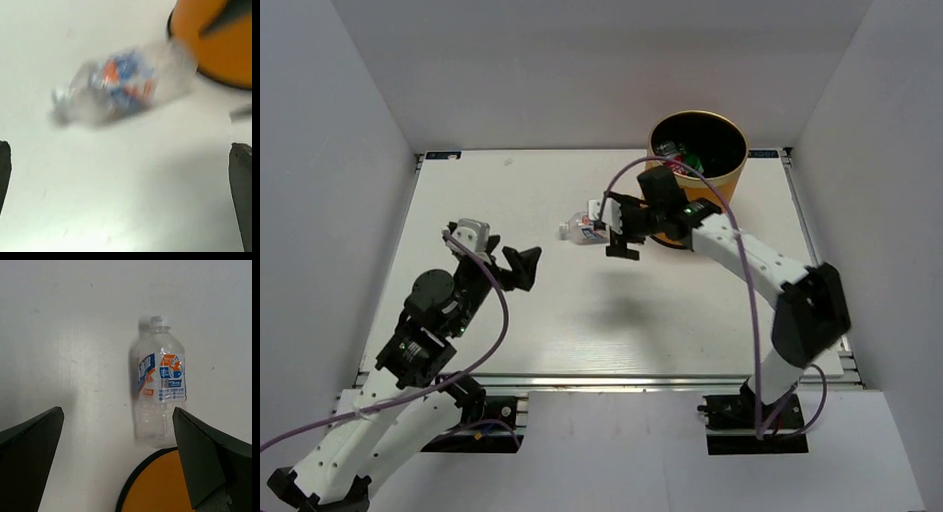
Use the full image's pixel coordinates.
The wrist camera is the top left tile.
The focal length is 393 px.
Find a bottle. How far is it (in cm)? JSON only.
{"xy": [120, 79], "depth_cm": 48.6}
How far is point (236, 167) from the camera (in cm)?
13.8
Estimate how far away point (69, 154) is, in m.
0.48
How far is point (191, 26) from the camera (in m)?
0.57
